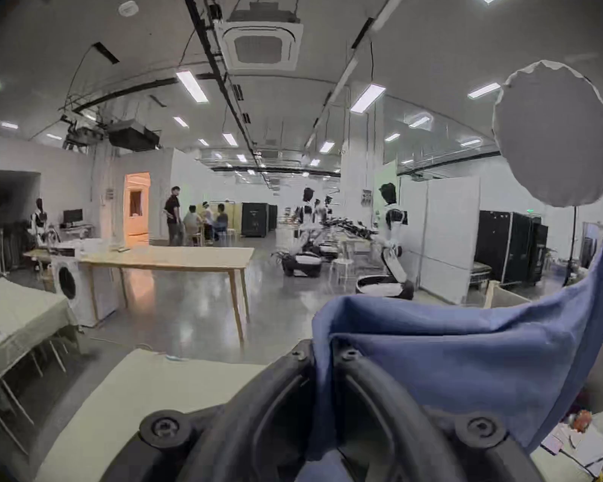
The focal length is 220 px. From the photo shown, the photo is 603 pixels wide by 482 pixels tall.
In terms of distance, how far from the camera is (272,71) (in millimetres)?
4872

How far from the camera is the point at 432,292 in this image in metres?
2.789

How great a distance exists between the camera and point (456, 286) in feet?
7.650

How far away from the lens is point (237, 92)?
5.946 meters

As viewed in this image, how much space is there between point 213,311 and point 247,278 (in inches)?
52.34

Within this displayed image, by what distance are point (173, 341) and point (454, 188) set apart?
3.782 meters

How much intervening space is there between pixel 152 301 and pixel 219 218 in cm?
390.9

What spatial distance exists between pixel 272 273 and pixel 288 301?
51.37 inches

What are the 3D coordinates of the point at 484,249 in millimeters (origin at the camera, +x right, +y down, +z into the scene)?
(3582, 136, 3196)

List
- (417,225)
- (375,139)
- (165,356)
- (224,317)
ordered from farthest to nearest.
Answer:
1. (375,139)
2. (417,225)
3. (224,317)
4. (165,356)

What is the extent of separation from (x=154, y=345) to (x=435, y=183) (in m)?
4.051

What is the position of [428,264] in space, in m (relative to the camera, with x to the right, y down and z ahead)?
(1.948, 0.350, 2.928)

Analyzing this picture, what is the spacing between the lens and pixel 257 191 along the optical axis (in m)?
7.497

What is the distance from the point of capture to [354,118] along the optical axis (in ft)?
17.727

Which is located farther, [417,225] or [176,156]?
[176,156]

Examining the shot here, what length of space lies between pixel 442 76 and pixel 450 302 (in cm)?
567.5

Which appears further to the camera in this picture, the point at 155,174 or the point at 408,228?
the point at 155,174

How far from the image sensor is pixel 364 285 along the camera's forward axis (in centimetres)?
247.9

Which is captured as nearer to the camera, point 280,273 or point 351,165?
point 280,273

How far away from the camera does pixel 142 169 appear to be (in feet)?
18.163

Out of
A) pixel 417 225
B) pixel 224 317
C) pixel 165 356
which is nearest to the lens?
pixel 165 356

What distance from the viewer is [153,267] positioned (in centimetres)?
143.6

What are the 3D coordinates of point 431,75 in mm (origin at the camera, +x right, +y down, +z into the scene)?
(3303, -4499, 3909)
